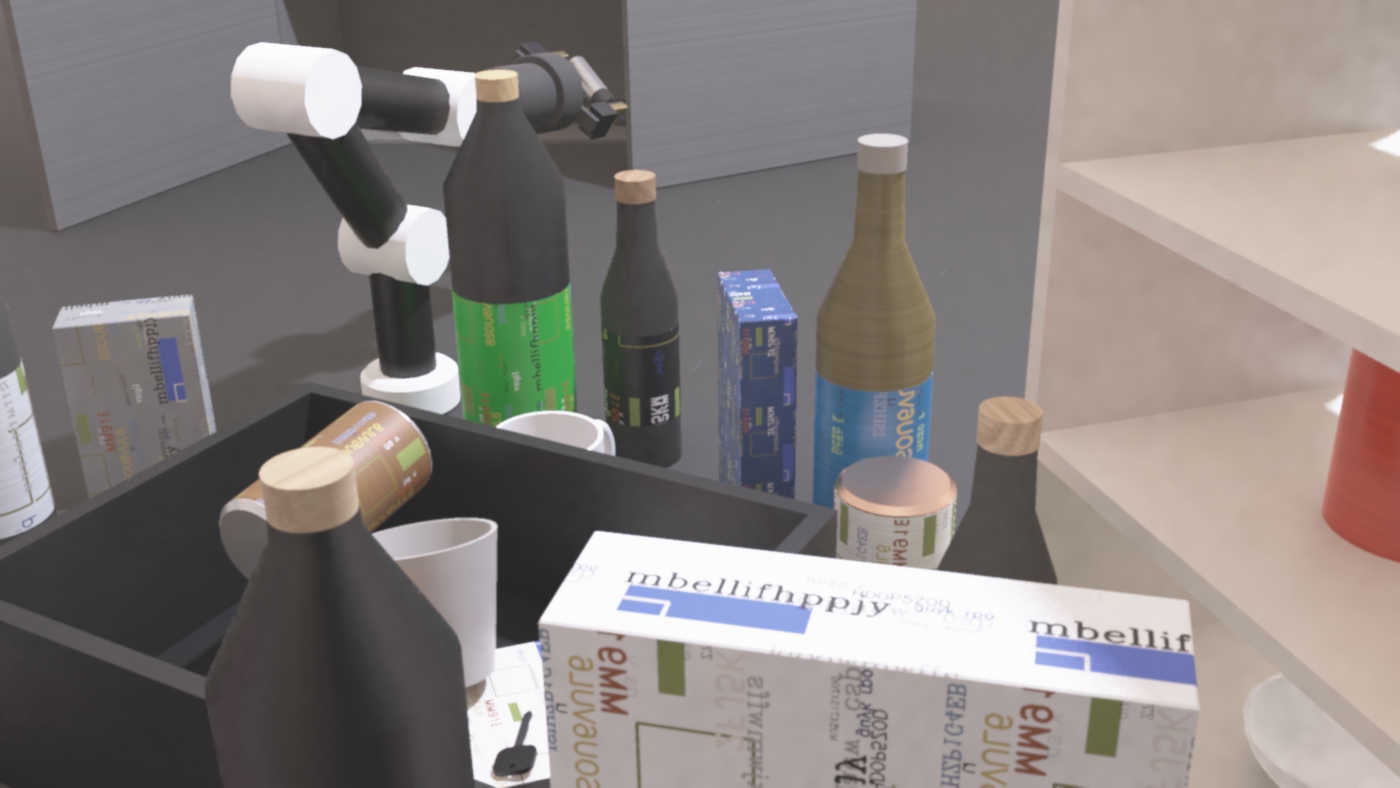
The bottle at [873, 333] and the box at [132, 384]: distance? 19.9 inches
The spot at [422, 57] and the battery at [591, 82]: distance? 37.4 inches
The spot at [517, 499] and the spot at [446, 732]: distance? 17.3 inches
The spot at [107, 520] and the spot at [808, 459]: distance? 20.8 inches
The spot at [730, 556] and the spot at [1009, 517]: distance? 10.7 inches
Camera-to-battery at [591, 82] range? 56.0 inches
